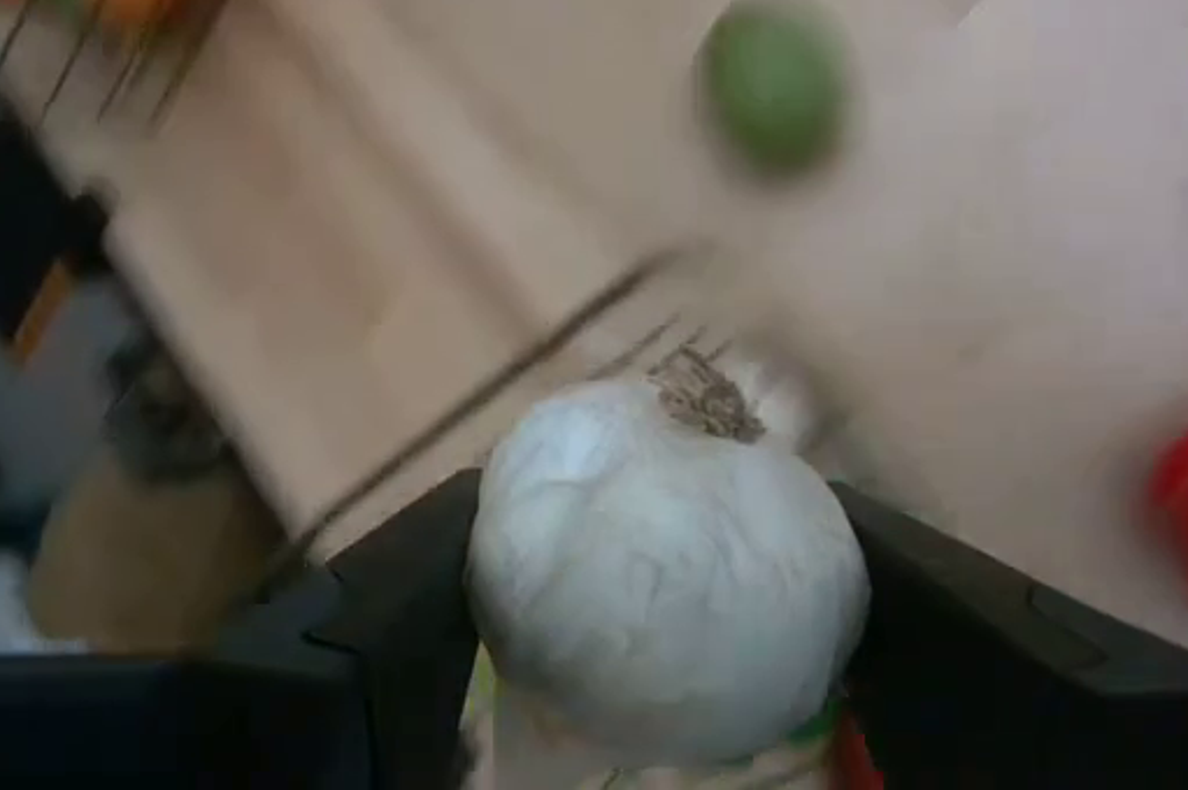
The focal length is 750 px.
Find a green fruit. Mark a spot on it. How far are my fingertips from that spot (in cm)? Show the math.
Where the fingertips would meet: pixel (667, 503), depth ≈ 10.9 cm
Green fruit: pixel (775, 89), depth ≈ 24.3 cm
Forward = object depth − fingertip depth = 24.3 − 10.9 = 13.4 cm
Right of the fingertips ≈ 4.8 cm
Down from the fingertips ≈ -11.1 cm
Distance = √(forward² + right² + down²) = √(13.4² + 4.8² + (-11.1)²) = 18.1 cm
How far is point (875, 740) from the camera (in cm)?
8.6
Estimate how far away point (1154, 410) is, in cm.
24.2
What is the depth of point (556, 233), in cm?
32.7
